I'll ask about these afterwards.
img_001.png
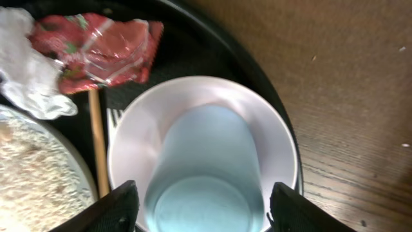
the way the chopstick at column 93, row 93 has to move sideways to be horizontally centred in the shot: right.
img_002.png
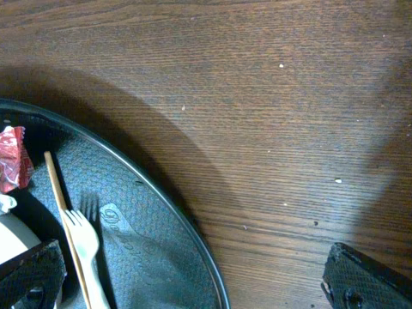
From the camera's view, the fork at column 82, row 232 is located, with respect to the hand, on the left.
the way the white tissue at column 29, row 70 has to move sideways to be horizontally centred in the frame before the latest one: right.
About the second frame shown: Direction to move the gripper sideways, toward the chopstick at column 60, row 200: left.
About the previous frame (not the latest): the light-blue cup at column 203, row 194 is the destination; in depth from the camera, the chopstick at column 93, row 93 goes closer
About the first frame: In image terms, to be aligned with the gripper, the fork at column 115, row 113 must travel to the right.
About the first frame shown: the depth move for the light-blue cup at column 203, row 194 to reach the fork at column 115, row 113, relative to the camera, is farther
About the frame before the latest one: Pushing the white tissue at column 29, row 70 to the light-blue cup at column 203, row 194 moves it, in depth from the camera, closer
